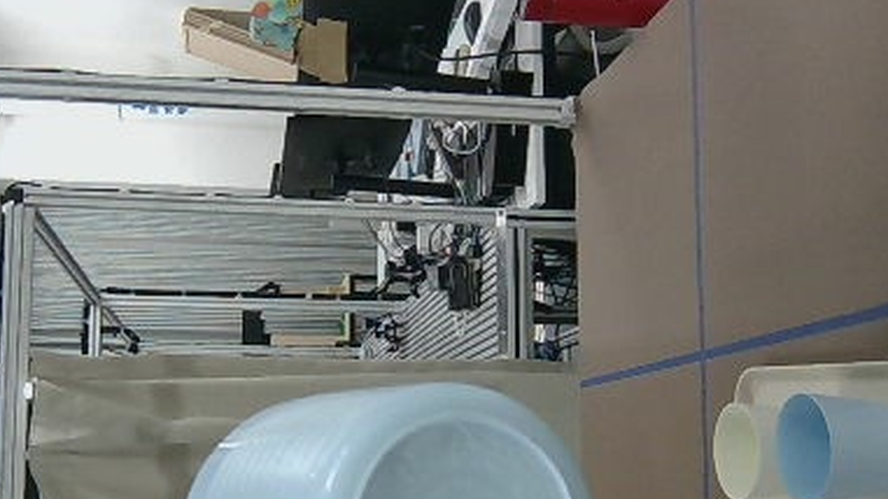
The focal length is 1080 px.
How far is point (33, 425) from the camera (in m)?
1.954
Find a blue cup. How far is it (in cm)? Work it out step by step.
Position in the image: (847, 448)
Opposite edges: (855, 400), (862, 495)
Apparent size = sqrt((862 - 855)^2 + (495 - 400)^2) = 95 px
True size: about 6.3 cm
Depth = focal length * true size / apparent size = 1080 * 6.3 / 95 = 71.6 cm
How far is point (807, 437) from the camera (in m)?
0.752
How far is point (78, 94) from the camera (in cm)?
142.3
